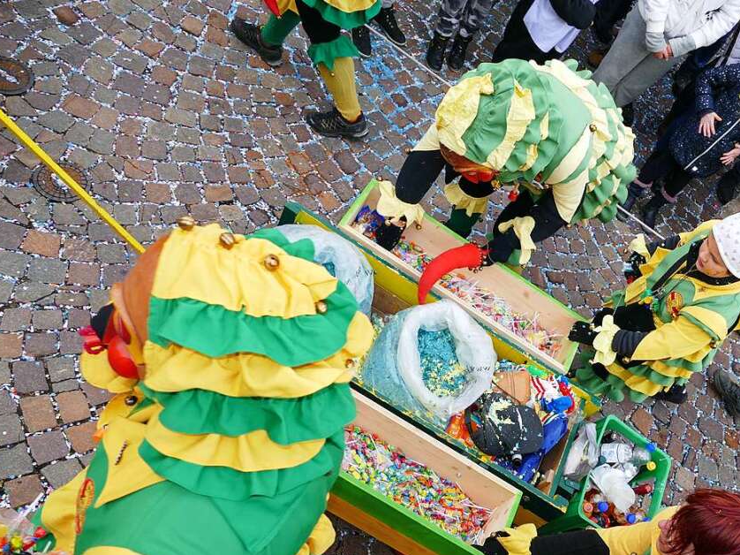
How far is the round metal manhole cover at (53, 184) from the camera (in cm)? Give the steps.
Edges: (31, 183), (90, 183)
Physical size ≈ 40.1 cm
Size in pixels = 90 - 31 = 59 px
Focal length ≈ 570 px
Distance from the camera = focal length × physical size / size in pixels = 570 × 40.1 / 59 = 387.4 cm
